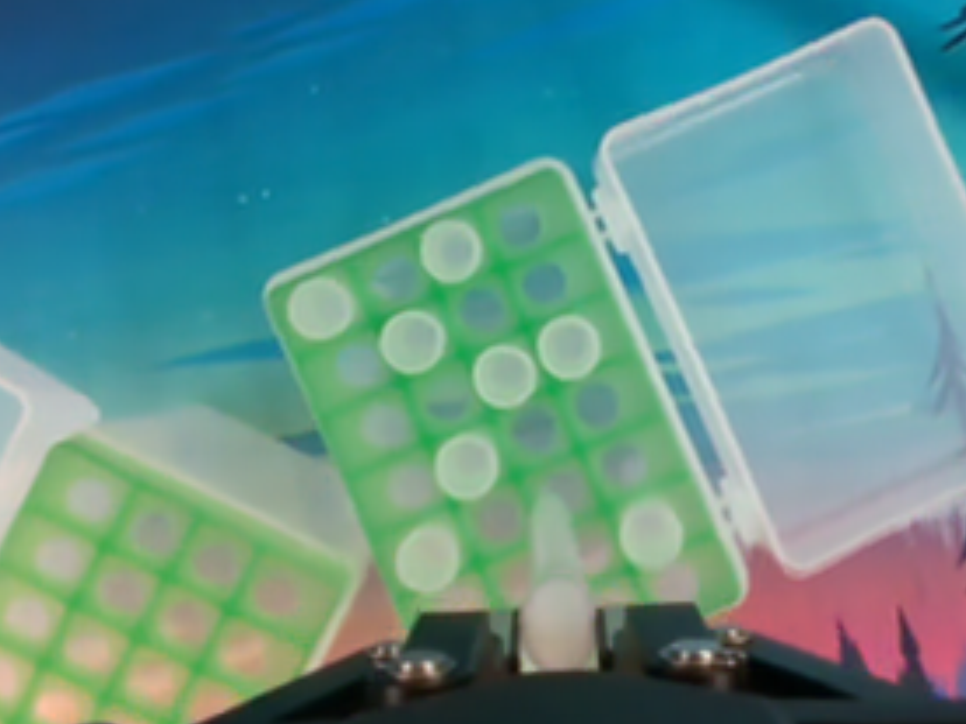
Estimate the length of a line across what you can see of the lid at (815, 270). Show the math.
True size ≈ 16.0 cm
Edges: (731, 87), (927, 516)
Size in the image = √((927 − 731)² + (516 − 87)²) = 472 px
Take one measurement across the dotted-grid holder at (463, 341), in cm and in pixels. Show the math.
True size ≈ 8.5 cm
Edges: (354, 505), (656, 374)
Size in the image = √((656 − 354)² + (505 − 374)²) = 329 px
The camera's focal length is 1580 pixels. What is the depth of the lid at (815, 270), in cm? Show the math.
Depth = focal length × true size / size in the image = 1580 × 16.0 / 472 = 53.6 cm
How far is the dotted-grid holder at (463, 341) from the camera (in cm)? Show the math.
Depth = focal length × true size / size in the image = 1580 × 8.5 / 329 = 40.8 cm
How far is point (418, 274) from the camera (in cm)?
40.2
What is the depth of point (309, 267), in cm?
40.1
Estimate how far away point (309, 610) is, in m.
0.408
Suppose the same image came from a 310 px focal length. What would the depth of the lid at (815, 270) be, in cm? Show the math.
Depth = focal length × true size / size in the image = 310 × 16.0 / 472 = 10.5 cm
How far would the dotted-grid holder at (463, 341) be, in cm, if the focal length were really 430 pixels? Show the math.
Depth = focal length × true size / size in the image = 430 × 8.5 / 329 = 11.1 cm
